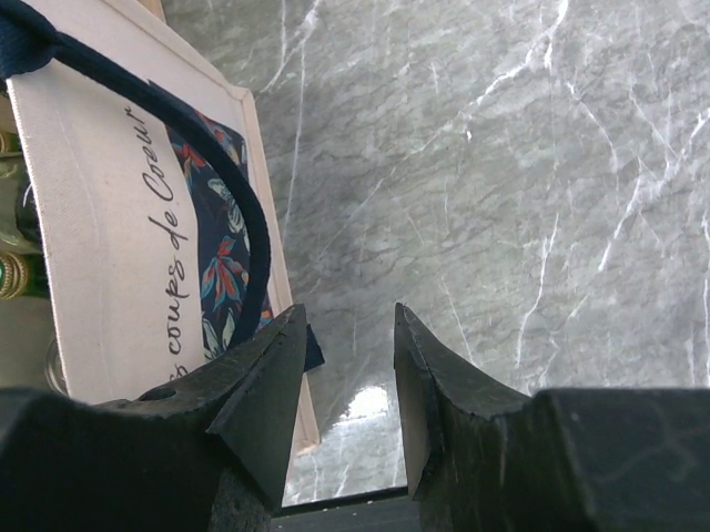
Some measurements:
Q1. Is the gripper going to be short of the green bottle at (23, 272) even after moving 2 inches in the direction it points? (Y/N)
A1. Y

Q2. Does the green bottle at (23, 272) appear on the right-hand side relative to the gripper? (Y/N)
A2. N

